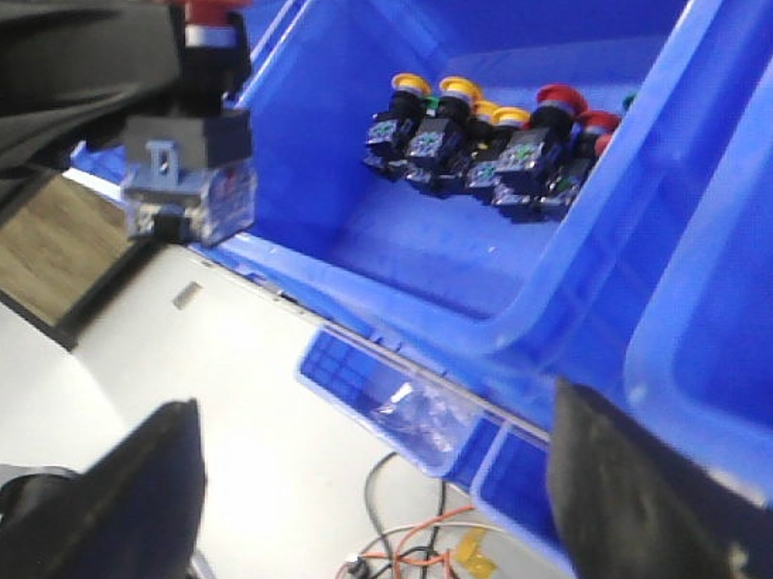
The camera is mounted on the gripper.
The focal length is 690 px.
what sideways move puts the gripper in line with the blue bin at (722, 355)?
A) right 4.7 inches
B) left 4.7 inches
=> A
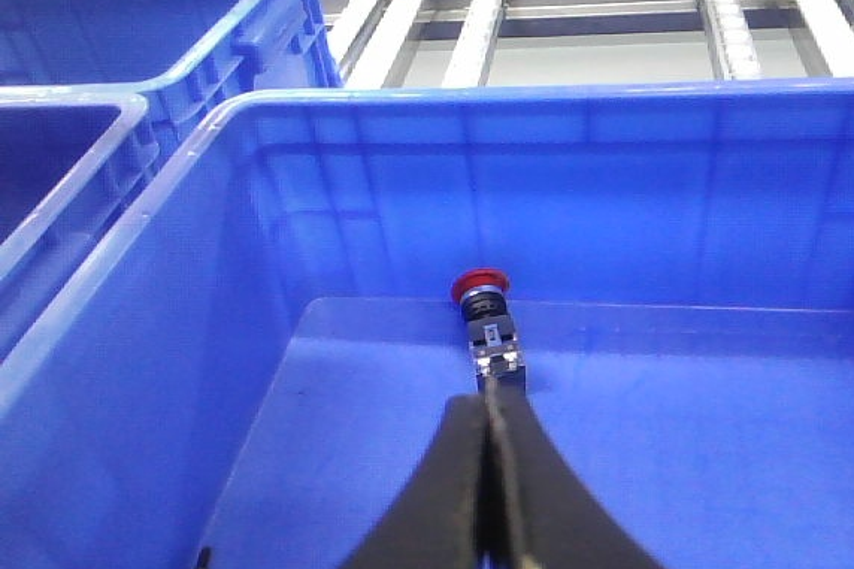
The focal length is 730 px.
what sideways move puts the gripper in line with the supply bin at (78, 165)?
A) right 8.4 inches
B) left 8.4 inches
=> B
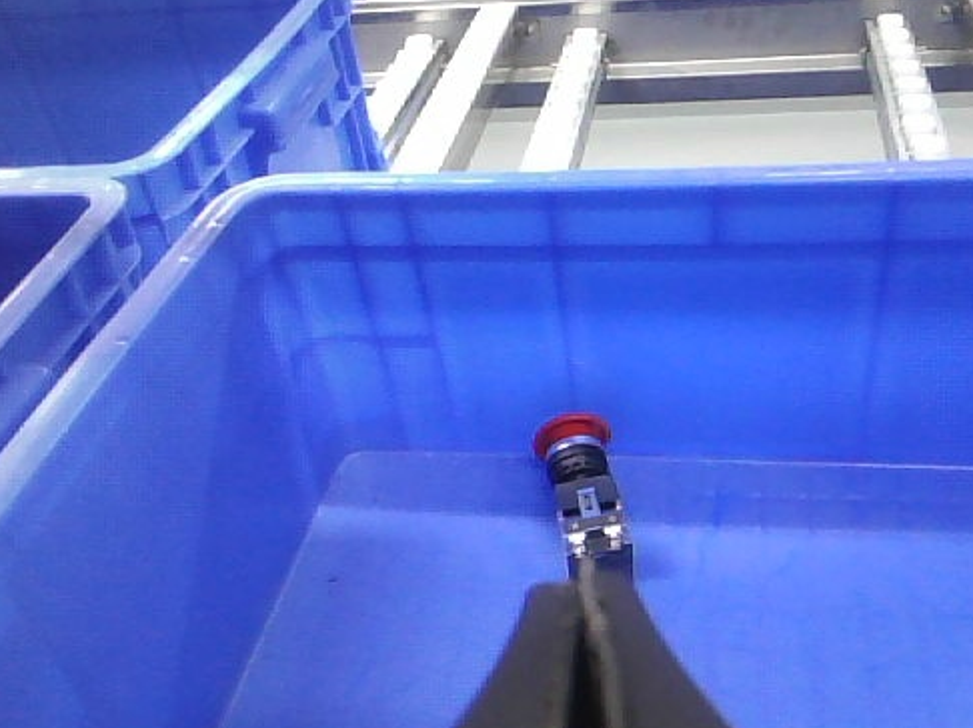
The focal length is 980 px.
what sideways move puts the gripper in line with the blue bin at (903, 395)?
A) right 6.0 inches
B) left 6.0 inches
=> A
